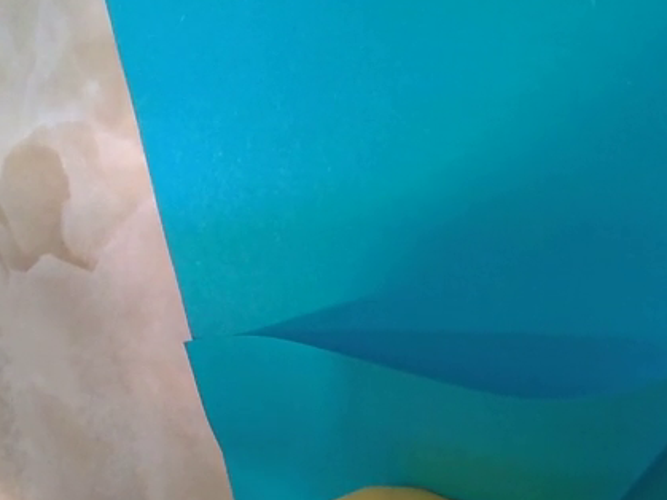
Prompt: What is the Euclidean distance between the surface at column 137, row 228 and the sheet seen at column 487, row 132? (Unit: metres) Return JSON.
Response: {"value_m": 0.074}

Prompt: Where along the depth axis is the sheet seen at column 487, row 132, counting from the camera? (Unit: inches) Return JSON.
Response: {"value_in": 2.6}

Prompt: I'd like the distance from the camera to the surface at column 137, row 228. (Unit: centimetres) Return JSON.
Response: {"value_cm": 11.8}

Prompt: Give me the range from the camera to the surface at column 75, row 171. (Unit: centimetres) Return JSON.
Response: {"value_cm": 12.7}

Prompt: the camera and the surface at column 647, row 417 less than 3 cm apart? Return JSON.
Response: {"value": false}

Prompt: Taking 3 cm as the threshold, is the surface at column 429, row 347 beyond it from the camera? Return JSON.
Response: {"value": true}

